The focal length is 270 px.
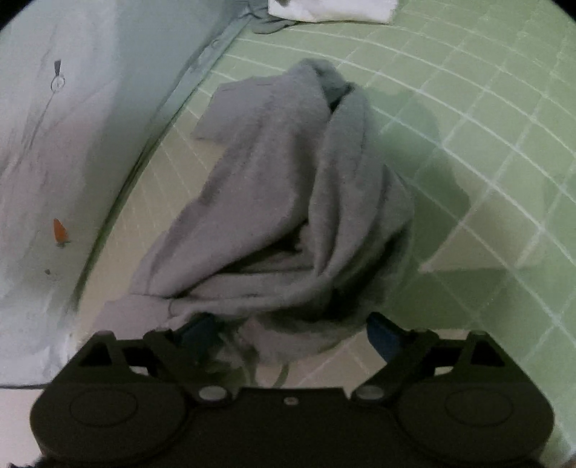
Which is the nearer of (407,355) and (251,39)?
(407,355)

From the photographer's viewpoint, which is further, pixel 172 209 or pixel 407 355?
pixel 172 209

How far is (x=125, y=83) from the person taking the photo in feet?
1.053

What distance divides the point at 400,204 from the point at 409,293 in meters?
0.054

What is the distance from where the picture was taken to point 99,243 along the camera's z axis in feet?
1.491

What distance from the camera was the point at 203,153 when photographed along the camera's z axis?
28.8 centimetres

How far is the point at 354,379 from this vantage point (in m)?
0.147

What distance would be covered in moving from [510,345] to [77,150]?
0.585 metres

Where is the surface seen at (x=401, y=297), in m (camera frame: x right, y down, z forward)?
(0.061, 0.026, 0.144)

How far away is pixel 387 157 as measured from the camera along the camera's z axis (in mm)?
167

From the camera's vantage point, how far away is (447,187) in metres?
0.143

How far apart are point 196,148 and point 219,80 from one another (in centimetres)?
12.3

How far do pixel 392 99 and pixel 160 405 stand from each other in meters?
0.221

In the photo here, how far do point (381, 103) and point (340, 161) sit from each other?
104 millimetres

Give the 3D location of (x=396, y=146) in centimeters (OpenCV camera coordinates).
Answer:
(6.9, -7.2, 16.5)

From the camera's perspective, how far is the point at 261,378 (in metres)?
0.165

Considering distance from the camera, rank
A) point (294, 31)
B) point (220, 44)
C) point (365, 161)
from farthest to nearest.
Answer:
point (220, 44)
point (294, 31)
point (365, 161)

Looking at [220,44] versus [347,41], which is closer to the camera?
[347,41]

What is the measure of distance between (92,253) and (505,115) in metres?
0.696

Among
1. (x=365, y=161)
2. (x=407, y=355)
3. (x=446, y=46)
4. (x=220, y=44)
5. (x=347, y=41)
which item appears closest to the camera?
(x=407, y=355)

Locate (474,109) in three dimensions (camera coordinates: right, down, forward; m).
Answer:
(0.125, -0.100, 0.137)

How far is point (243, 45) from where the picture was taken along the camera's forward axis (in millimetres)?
319

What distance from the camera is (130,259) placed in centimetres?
34.2
